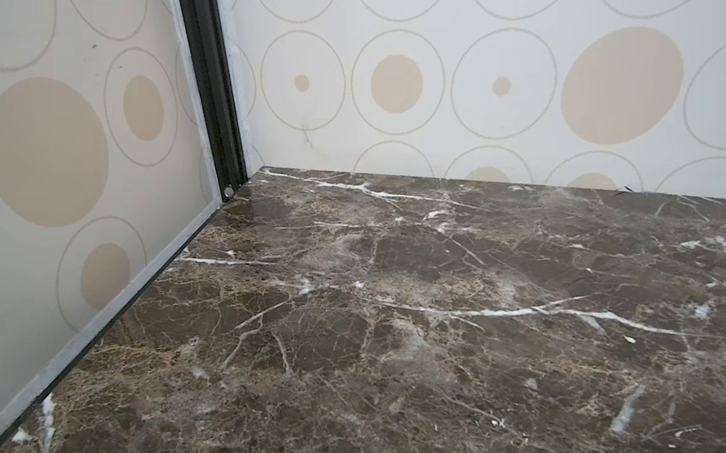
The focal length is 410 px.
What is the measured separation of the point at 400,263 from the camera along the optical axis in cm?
35.3

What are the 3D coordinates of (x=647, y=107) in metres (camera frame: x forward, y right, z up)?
(0.436, 0.289, 0.112)

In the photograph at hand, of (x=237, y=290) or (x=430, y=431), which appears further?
(x=237, y=290)

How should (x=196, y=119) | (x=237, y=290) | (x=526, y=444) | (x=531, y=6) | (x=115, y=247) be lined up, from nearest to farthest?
1. (x=526, y=444)
2. (x=237, y=290)
3. (x=115, y=247)
4. (x=531, y=6)
5. (x=196, y=119)

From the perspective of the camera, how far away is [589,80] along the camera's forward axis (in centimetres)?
43.5

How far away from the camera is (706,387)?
0.248 meters

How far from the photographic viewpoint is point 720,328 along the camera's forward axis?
28.8 centimetres

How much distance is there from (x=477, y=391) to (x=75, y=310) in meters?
0.326

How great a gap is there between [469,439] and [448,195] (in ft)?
0.893

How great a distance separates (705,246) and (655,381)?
18.2cm

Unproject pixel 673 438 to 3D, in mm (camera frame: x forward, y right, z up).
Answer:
(222, 165, -106)

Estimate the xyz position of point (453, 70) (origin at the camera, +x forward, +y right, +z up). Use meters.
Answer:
(0.454, 0.096, 0.157)

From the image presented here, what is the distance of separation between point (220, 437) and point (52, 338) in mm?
195

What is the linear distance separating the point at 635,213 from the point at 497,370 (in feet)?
0.854

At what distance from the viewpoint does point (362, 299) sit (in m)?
0.314

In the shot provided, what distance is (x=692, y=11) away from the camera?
39.5cm

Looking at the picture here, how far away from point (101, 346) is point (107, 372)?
0.026 metres

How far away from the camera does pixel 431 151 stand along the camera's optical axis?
19.59 inches

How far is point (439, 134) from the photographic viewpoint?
48.7 cm

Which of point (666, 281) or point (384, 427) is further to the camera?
point (666, 281)

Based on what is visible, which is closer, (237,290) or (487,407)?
(487,407)

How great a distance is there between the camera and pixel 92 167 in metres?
0.345

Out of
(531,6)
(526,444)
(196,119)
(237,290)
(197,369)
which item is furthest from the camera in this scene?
(196,119)
